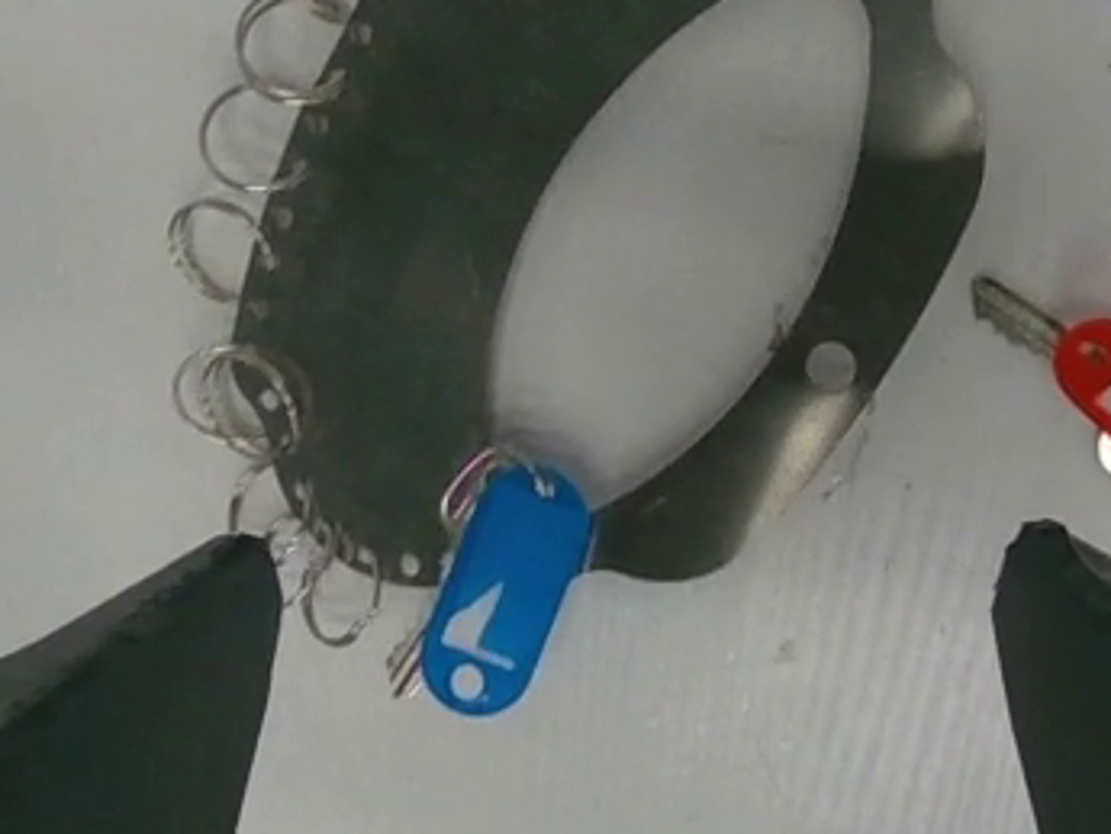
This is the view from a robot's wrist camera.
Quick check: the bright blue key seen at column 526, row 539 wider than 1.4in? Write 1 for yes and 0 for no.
0

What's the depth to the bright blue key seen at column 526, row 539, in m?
It's about 0.257m away.

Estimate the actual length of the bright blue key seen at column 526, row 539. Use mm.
About 49mm.

